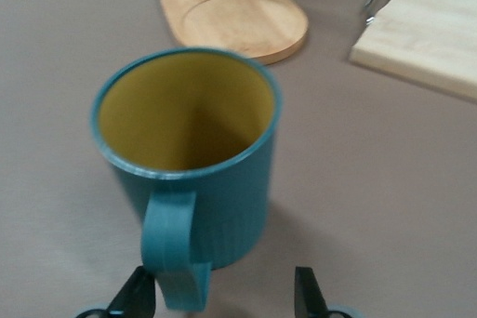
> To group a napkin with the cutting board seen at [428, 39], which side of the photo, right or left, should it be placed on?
Right
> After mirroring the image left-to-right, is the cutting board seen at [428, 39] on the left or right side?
Left
